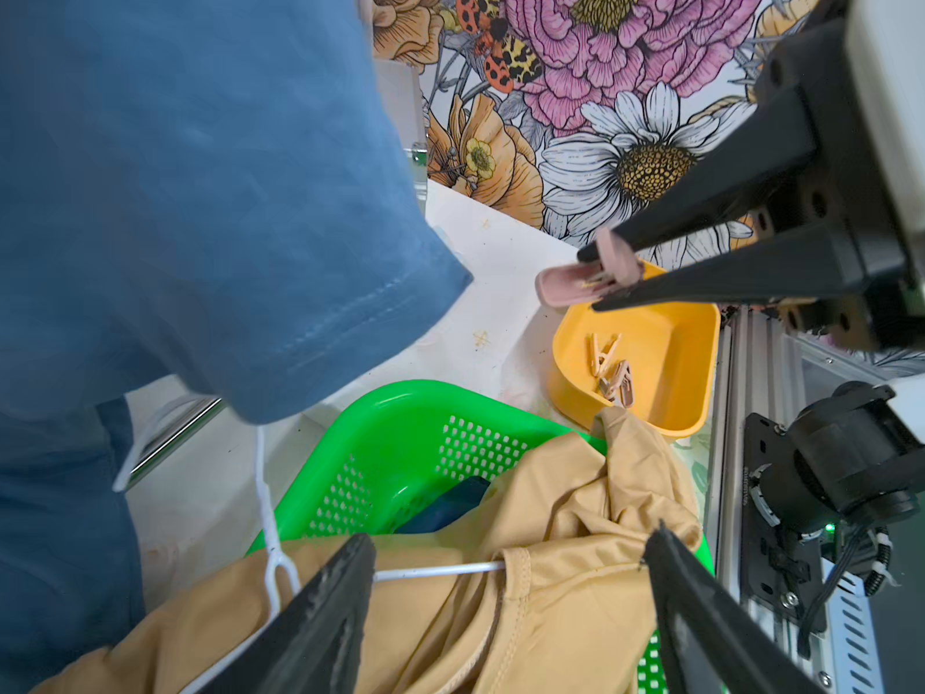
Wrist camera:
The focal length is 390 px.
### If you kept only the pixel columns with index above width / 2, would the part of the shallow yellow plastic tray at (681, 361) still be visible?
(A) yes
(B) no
(A) yes

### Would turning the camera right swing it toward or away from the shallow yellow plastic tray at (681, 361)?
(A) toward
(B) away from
(A) toward

